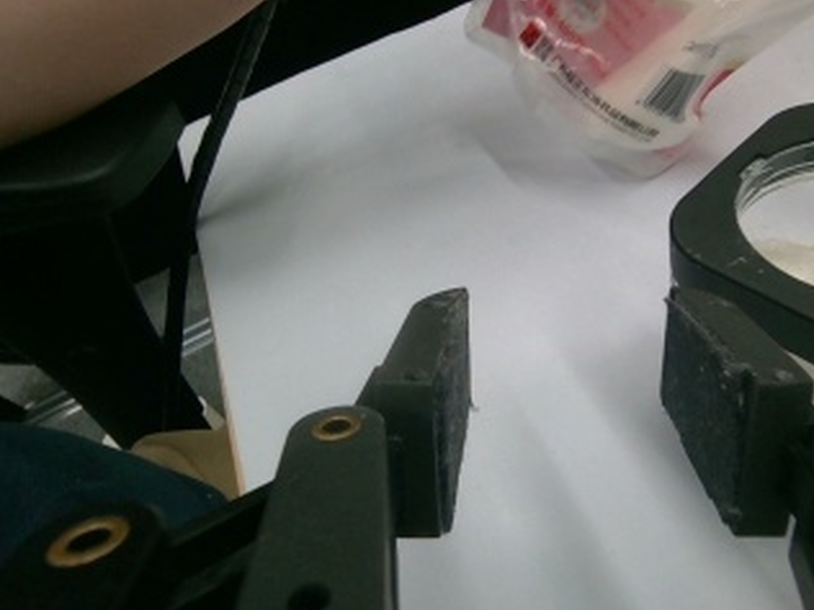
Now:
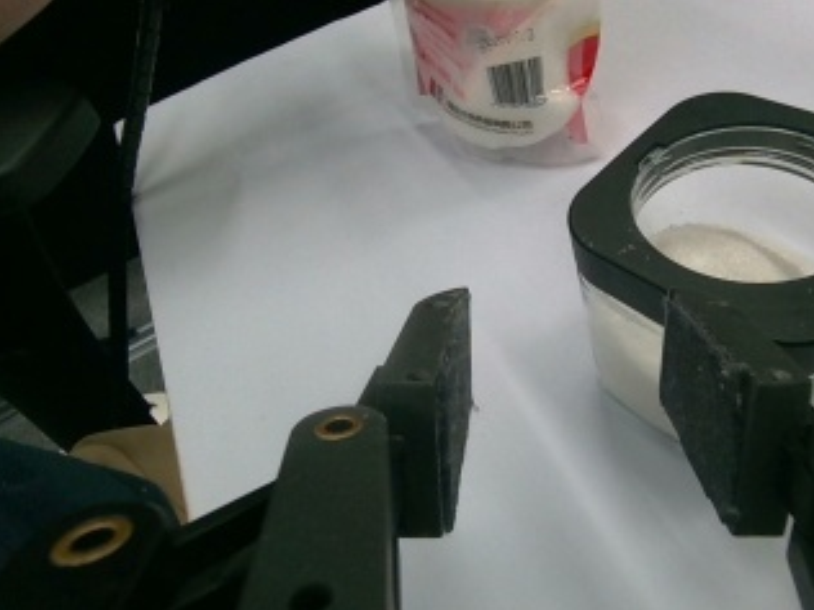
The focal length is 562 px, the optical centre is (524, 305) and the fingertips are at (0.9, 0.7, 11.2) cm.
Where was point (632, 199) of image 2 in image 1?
[736, 210]
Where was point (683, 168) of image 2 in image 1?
[781, 181]
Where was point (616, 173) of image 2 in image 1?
[718, 183]
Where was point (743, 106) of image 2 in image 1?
out of view
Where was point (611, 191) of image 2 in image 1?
[715, 201]
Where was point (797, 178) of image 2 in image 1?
out of view
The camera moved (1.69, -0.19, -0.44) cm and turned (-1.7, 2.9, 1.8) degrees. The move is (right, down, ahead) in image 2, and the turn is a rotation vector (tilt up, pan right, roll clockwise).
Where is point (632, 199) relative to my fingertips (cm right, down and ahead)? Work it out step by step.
In image 1: (736, 210)
Lens distortion: small
Corrected for the turn = (736, 210) rotated by (1.7, -2.9, -1.8) degrees = (702, 188)
Disparity in x = 702 - 632 = 70 px
Pixels from centre = 702 - 524 = 178 px
Depth = (focal length * move right - pixels from centre * move ahead) / disparity = (562 * 1.69 - 178 * (-0.44)) / 70 = (949.78 - (-78.32)) / 70 = 1028.1 / 70 = 14.7 cm
Right of the camera = (x - centre x) * depth / focal length = (632 - 524) * 14.7 / 562 = 2.8 cm
Down from the camera = (y - centre y) * depth / focal length = (199 - 305) * 14.7 / 562 = -2.8 cm
Offset = (right, down, depth) - fingertips = (2.8, -2.8, 14.7) - (0.9, 0.7, 11.2) = (1.9, -3.5, 3.5) cm
If I closed now, would that point be between the fingertips? no
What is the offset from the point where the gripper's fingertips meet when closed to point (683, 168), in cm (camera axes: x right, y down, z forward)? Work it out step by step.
In image 1: (781, 181)
Lens distortion: small
Corrected for the turn = (781, 181) rotated by (1.7, -2.9, -1.8) degrees = (745, 159)
Disparity in x = 745 - 683 = 62 px
Pixels from centre = 745 - 524 = 221 px
Depth = (focal length * move right - pixels from centre * move ahead) / disparity = (562 * 1.69 - 221 * (-0.44)) / 62 = (949.78 - (-97.24)) / 62 = 1047.02 / 62 = 16.9 cm
Right of the camera = (x - centre x) * depth / focal length = (683 - 524) * 16.9 / 562 = 4.8 cm
Down from the camera = (y - centre y) * depth / focal length = (168 - 305) * 16.9 / 562 = -4.1 cm
Offset = (right, down, depth) - fingertips = (4.8, -4.1, 16.9) - (0.9, 0.7, 11.2) = (3.9, -4.8, 5.7) cm
If I closed now, would that point be between the fingertips? no
